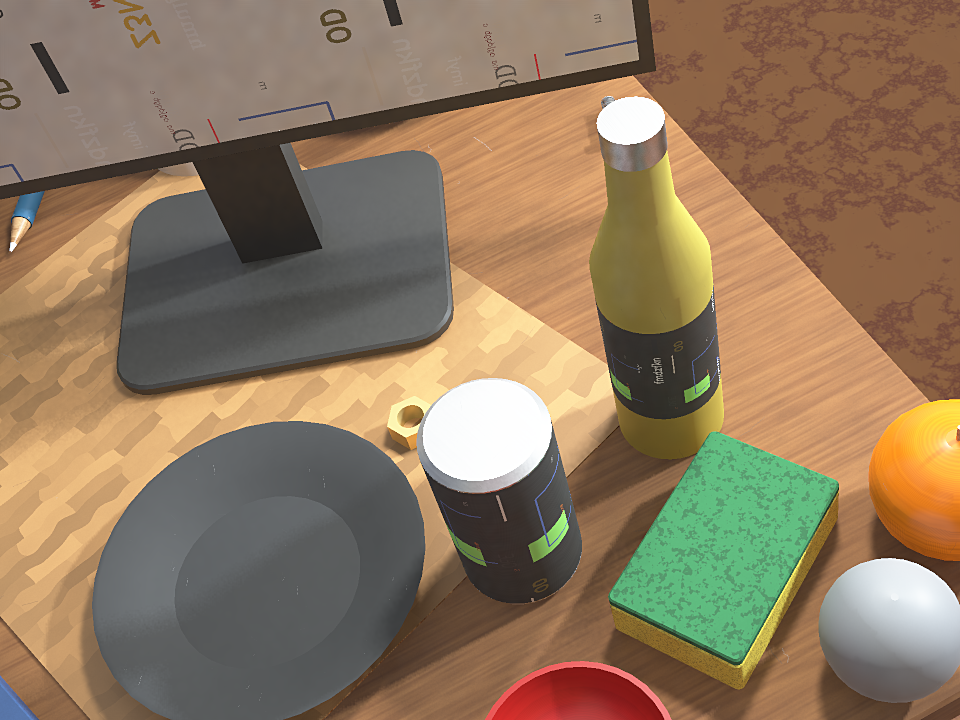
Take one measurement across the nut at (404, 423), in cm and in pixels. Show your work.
True size ≈ 3.0 cm
Edge pixels: (398, 442), (414, 396)
Apparent size = √((414 - 398)² + (442 - 396)²) = 49 px
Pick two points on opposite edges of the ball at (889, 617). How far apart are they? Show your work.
True size ≈ 6.5 cm
Edge pixels: (889, 558), (889, 701)
Apparent size = 701 - 558 = 143 px
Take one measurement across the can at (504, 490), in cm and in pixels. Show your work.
True size ≈ 6.3 cm
Edge pixels: (441, 511), (563, 471)
Apparent size = √((563 - 441)² + (511 - 471)²) = 128 px
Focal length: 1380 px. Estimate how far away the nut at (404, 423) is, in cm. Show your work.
Depth = focal length × true size / apparent size = 1380 × 3.0 / 49 = 84.5 cm
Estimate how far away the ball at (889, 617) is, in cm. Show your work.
Depth = focal length × true size / apparent size = 1380 × 6.5 / 143 = 62.7 cm
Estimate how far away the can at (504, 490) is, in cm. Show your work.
Depth = focal length × true size / apparent size = 1380 × 6.3 / 128 = 67.9 cm
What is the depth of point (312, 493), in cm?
79.7
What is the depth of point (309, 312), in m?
0.876
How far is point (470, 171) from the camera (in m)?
0.941
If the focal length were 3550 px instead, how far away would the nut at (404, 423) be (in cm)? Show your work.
Depth = focal length × true size / apparent size = 3550 × 3.0 / 49 = 217.3 cm
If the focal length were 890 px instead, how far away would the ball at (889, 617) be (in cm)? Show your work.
Depth = focal length × true size / apparent size = 890 × 6.5 / 143 = 40.5 cm
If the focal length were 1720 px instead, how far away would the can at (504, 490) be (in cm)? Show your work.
Depth = focal length × true size / apparent size = 1720 × 6.3 / 128 = 84.7 cm
